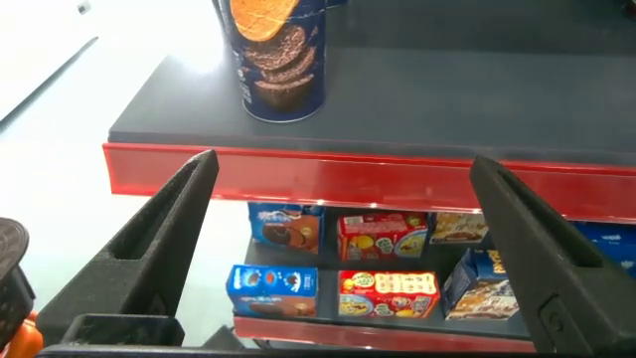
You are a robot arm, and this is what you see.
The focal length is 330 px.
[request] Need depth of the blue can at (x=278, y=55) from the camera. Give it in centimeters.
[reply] Maybe 20.8 centimeters.
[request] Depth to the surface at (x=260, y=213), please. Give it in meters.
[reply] About 0.569 meters.
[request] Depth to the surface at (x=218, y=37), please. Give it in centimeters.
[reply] It's about 34.3 centimeters away.
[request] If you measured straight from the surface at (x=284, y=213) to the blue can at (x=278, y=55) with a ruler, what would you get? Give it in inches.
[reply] About 14.7 inches, straight-line.
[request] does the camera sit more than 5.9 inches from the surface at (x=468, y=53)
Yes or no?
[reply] yes
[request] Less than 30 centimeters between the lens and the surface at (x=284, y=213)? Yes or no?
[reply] no
